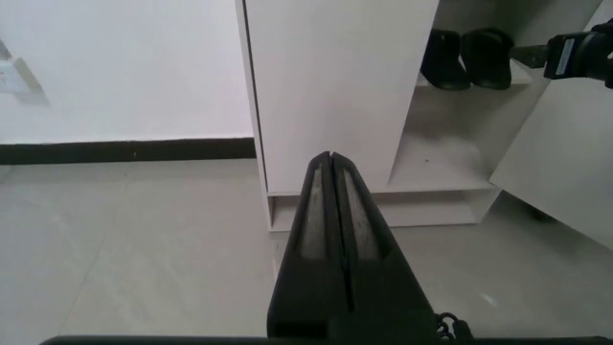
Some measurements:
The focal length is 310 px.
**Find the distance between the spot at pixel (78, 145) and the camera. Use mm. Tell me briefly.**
From the lens, the spot at pixel (78, 145) is about 637 millimetres away.

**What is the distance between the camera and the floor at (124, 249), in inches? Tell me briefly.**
From the viewpoint of this photo, the floor at (124, 249) is 21.4 inches away.

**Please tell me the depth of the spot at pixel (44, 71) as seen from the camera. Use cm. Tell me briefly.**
Seen from the camera, the spot at pixel (44, 71) lies at a depth of 54.0 centimetres.

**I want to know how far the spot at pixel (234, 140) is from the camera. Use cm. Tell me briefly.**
The estimated depth of the spot at pixel (234, 140) from the camera is 65.6 centimetres.

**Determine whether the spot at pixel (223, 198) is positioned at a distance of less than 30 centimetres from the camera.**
No

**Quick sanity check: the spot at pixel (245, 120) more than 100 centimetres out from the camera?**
No

